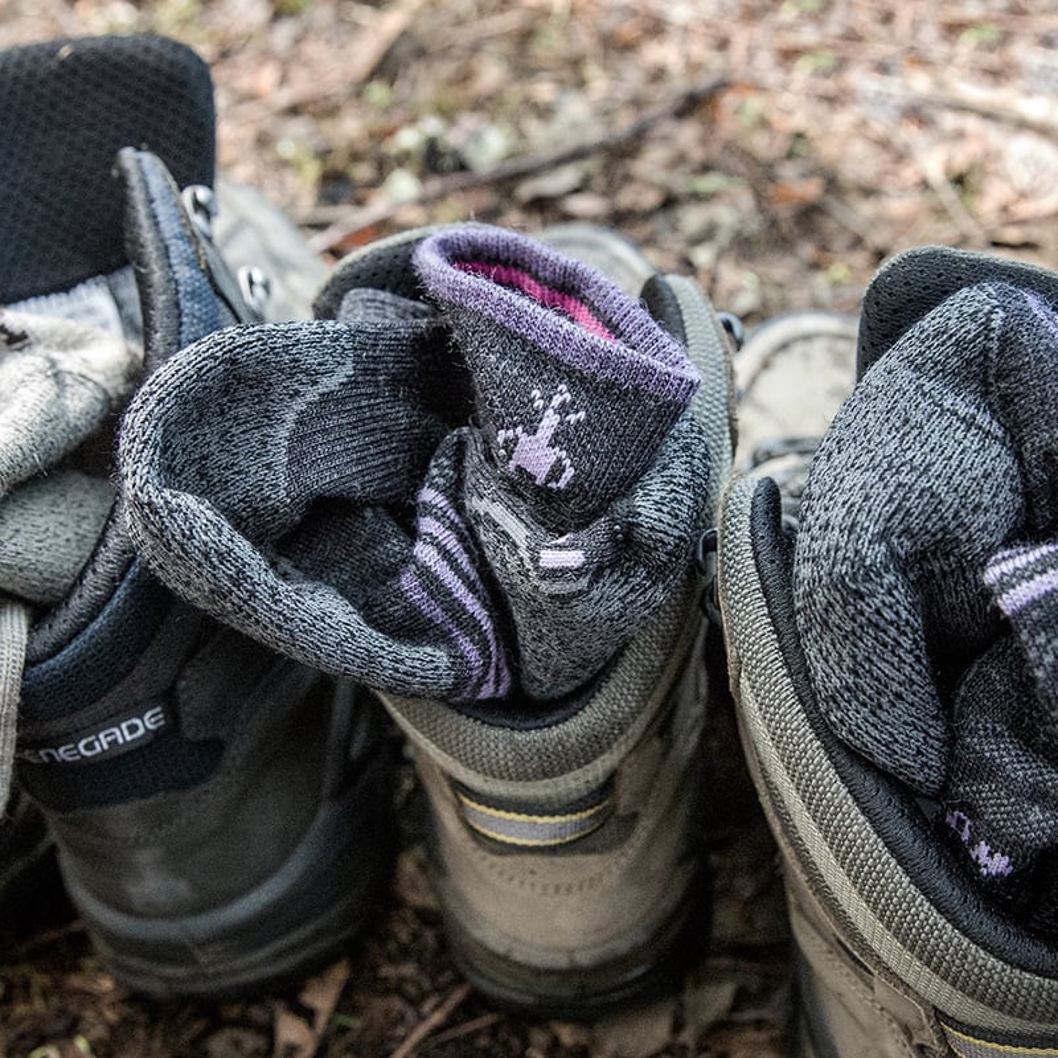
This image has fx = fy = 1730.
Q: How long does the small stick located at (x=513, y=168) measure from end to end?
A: 0.205 meters
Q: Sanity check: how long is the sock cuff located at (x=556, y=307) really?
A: 0.077 meters
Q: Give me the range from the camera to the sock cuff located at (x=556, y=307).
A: 0.442 meters
